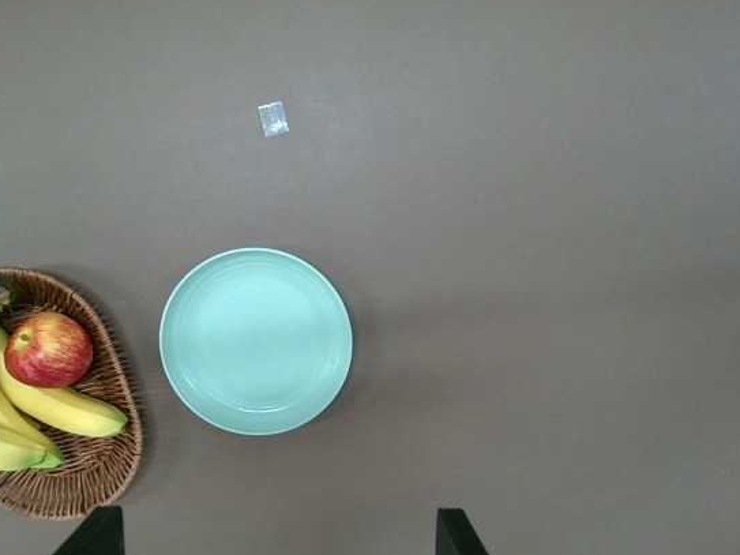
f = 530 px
1. Is the gap between the fingertips and the small pale scrap smaller than 21 cm? (Y/N)
N
2. How should I move, left or right, to get my gripper in line with the red apple? Reply in plain English.
Relative to my fingers, the red apple is on my left.
3. Figure out whether the pale green plate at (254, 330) lies left or right of the hand. Reply in plain English.
For alignment with the pale green plate, the direction of travel is left.
4. fingertips to the red apple, forward component along the approach axis only in centimeters? Reply in plain English.
Depth-wise, along the approach, the red apple lies in front of the fingers by 32.5 cm.
5. Do the fingers need to come up or go down in the wrist cam's view to aim at the pale green plate? Reply in plain English.
In the wrist camera frame, the gripper points at the pale green plate by going up.
6. how much further forward from fingertips to the pale green plate
(in centimeters) Reply in plain English.
The pale green plate lies ahead of the gripper tips, along the gripper axis, by 39.9 cm.
